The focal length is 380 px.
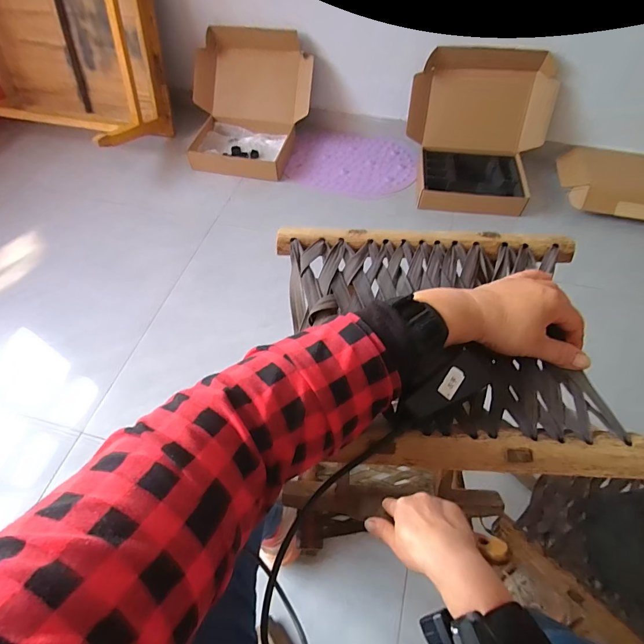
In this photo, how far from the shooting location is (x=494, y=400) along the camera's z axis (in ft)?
1.032

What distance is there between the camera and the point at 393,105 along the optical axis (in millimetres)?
1564

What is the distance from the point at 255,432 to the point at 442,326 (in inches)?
6.29

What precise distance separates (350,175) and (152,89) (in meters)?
0.857

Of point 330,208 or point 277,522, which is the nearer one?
point 277,522

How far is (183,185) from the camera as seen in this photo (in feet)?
4.707

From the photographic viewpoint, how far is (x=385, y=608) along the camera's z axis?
2.319 feet

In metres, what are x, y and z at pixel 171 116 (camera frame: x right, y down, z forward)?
(-0.624, -0.855, 1.578)

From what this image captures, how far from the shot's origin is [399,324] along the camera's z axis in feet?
0.913

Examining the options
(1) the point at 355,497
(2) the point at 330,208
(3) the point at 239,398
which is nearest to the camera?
(3) the point at 239,398

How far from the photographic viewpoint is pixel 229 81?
153.7cm

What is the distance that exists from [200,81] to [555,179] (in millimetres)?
1492

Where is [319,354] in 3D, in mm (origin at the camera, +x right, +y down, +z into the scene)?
(-1, 22, 256)

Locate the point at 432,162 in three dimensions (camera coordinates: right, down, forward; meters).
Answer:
(0.432, -0.622, 1.480)

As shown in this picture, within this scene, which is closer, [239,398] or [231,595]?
[239,398]

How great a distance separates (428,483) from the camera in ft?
1.866

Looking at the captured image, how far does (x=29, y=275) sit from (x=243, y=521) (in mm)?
1326

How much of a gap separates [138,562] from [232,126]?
1.723m

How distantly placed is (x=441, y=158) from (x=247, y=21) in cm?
94.8

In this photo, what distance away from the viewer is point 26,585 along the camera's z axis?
0.136 metres

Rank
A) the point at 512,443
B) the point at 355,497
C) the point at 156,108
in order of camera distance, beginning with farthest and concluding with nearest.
the point at 156,108 → the point at 355,497 → the point at 512,443

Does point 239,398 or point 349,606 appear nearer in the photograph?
point 239,398

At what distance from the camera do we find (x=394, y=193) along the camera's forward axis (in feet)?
4.763
